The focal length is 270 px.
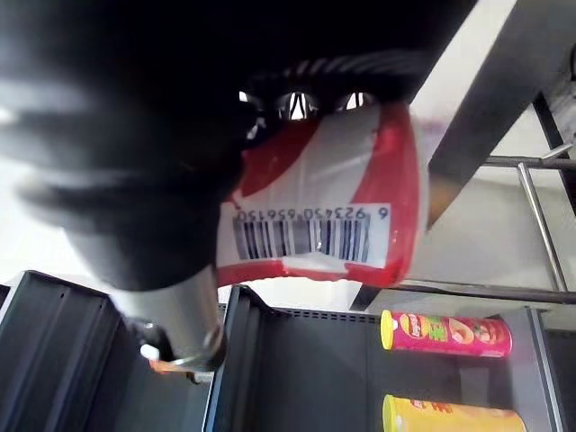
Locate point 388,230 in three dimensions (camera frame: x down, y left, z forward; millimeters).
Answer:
(1, -33, 84)

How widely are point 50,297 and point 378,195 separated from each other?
26.83 inches

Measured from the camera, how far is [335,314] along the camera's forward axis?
0.70 m

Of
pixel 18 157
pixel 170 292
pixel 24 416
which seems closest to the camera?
pixel 18 157

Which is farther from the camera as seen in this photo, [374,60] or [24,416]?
[24,416]

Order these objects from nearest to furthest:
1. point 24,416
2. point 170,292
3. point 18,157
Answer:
point 18,157
point 170,292
point 24,416

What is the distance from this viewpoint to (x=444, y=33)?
0.204 feet

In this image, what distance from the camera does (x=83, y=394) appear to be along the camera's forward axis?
567mm

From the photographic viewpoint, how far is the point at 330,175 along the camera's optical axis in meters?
0.08

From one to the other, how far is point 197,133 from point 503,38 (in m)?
0.17

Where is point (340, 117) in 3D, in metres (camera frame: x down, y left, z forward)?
(-0.034, -0.019, 0.085)

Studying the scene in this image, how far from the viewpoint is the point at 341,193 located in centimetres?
8.0

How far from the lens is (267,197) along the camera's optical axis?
0.08 meters

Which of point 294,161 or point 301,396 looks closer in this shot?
point 294,161

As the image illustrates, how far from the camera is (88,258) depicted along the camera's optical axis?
65mm

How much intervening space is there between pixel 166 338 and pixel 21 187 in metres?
0.05

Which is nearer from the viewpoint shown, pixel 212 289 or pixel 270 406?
pixel 212 289

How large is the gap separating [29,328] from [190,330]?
2.021ft

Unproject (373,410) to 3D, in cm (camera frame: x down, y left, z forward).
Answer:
(40.4, -20.4, 59.5)

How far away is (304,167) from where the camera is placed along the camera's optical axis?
83mm

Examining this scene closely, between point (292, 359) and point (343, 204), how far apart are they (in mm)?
661

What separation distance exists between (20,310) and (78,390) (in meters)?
0.21

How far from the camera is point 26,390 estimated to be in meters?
0.47
